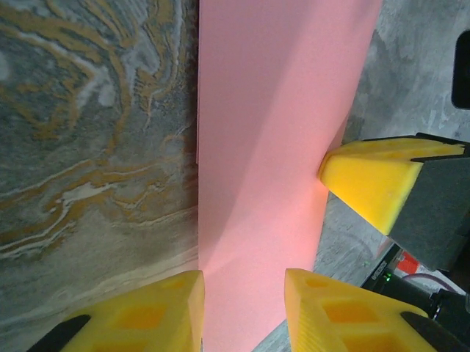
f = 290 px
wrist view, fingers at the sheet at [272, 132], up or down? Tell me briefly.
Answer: Direction: up.
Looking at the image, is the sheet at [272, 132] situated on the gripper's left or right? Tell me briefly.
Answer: Right!
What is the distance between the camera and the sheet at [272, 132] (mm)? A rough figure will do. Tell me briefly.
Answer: The sheet at [272, 132] sits about 105 millimetres away.
